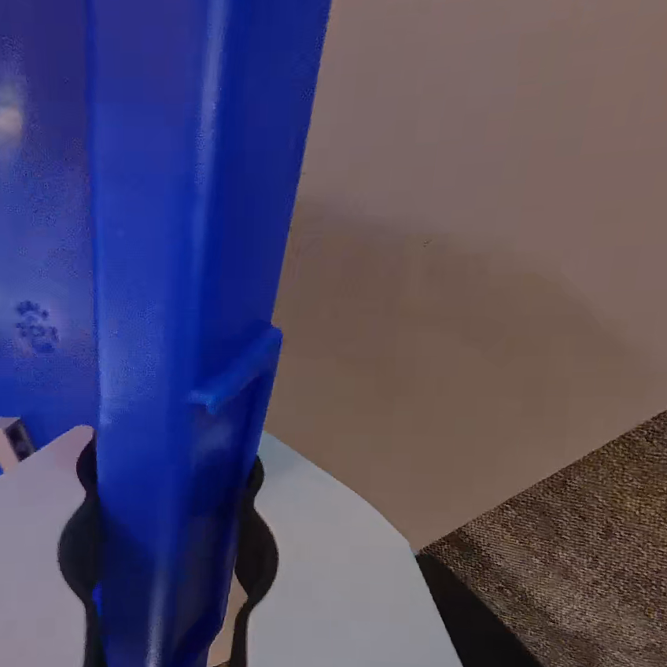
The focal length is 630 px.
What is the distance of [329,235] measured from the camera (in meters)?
0.31

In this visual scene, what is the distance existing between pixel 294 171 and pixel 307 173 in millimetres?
205

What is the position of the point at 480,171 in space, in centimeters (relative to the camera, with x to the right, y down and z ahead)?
(5.0, -5.6, 28.4)

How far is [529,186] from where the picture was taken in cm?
28.3

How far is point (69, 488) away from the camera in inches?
3.76

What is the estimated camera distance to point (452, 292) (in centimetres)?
30.2

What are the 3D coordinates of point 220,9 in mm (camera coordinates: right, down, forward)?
(-12, -31, 71)

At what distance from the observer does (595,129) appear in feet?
0.89

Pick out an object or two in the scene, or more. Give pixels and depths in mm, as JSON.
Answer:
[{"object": "blue bin", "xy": [180, 57], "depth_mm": 73}, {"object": "small grey brick", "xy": [10, 440], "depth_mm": 171}]

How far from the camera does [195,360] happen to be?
86 mm

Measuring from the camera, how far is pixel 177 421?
88 mm

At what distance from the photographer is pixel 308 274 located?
0.31 m
